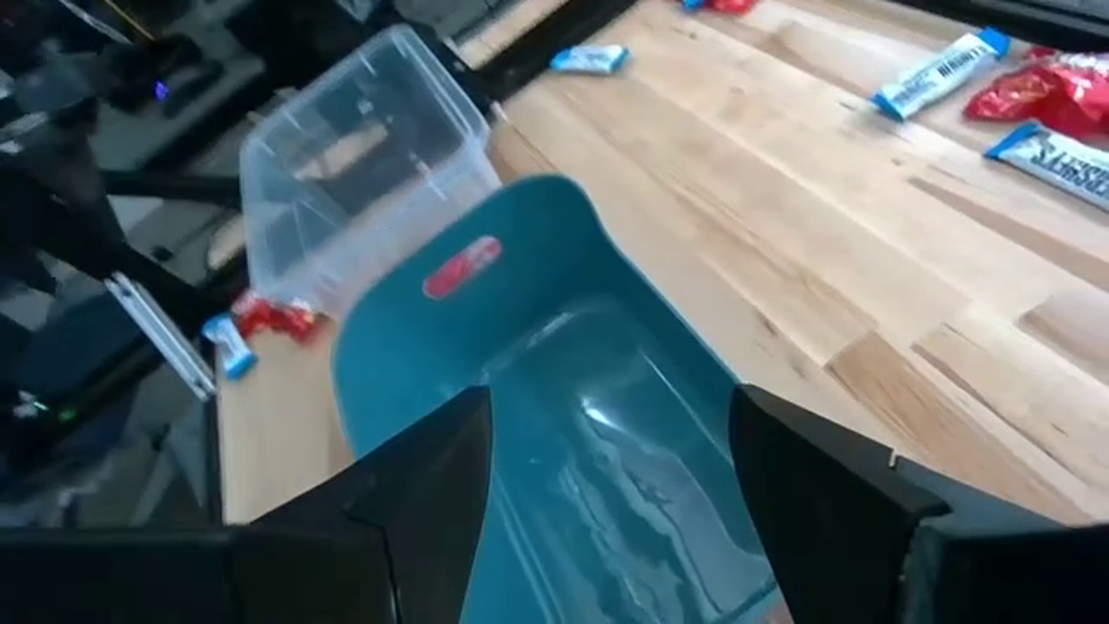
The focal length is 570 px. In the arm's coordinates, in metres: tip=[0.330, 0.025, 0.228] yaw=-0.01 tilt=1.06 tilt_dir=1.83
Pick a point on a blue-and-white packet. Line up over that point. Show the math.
Blue-and-white packet: at (941, 75)
Going straight down, the gripper lands at: (793, 606)
Error right in the picture ≈ 0.179 m
Error up in the picture ≈ 0.323 m
Picture right, in the arm's axes = (cos(yaw), sin(yaw)) = (cos(-0.01), sin(-0.01)) = (1.000, -0.010)
Picture up, in the arm's axes = (-sin(yaw), cos(yaw)) = (0.010, 1.000)
Move = error right · picture right + error up · picture up = 0.179 · (1.000, -0.010) + 0.323 · (0.010, 1.000) = (0.182, 0.321) m
Goal = tip + move = (0.330, 0.025) + (0.182, 0.321) = (0.512, 0.346) m
Distance to move = √(0.182² + 0.321²) = 0.369 m
Lined up before moving (within 0.02 m)? 0.369 ≥ 0.02, so no
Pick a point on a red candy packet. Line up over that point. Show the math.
Red candy packet: at (1052, 92)
Going straight down, the gripper lands at: (793, 606)
Error right in the picture ≈ 0.223 m
Error up in the picture ≈ 0.273 m
Picture right, in the arm's axes = (cos(yaw), sin(yaw)) = (cos(-0.01), sin(-0.01)) = (1.000, -0.010)
Picture up, in the arm's axes = (-sin(yaw), cos(yaw)) = (0.010, 1.000)
Move = error right · picture right + error up · picture up = 0.223 · (1.000, -0.010) + 0.273 · (0.010, 1.000) = (0.226, 0.271) m
Goal = tip + move = (0.330, 0.025) + (0.226, 0.271) = (0.556, 0.296) m
Distance to move = √(0.226² + 0.271²) = 0.353 m
Lined up before moving (within 0.02 m)? 0.353 ≥ 0.02, so no
